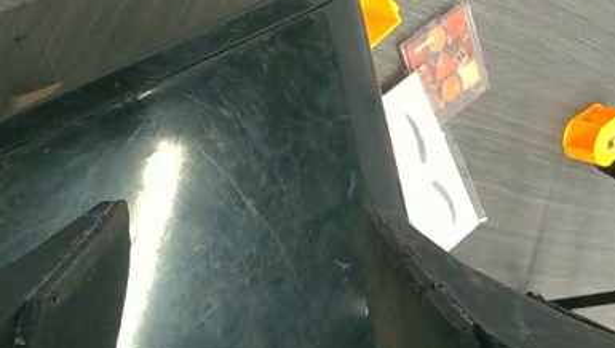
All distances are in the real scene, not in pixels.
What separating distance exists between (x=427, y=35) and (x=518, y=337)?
1.406 ft

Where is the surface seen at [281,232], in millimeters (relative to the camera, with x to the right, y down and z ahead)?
(-8, 18, 216)

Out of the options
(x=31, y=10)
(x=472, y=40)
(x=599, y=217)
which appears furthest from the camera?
(x=599, y=217)

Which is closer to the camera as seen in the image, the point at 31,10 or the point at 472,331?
the point at 472,331

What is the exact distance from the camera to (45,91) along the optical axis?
6.87 inches

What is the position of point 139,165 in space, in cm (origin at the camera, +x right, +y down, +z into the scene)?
(-4.5, -0.2, 18.3)

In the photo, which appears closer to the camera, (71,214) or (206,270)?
(71,214)

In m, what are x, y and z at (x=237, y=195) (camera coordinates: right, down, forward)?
(-0.021, 0.006, 0.204)

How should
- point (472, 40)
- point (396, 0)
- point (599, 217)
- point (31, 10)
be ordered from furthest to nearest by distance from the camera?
point (599, 217), point (472, 40), point (396, 0), point (31, 10)

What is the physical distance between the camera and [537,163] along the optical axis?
1.989 ft

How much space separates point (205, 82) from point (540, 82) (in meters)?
0.455

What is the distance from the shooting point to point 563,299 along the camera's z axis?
64.0cm

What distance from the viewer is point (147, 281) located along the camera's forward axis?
7.57 inches

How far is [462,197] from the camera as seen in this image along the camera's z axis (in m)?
0.550

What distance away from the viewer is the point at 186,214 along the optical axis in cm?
19.5

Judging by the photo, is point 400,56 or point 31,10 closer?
point 31,10

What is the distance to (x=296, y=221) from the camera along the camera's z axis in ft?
0.718

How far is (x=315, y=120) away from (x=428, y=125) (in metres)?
0.301

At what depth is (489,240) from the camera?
0.593 meters

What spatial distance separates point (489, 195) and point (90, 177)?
45.0 centimetres

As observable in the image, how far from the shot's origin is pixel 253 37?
197mm

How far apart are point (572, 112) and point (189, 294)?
504 millimetres

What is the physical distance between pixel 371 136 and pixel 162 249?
8.2 centimetres
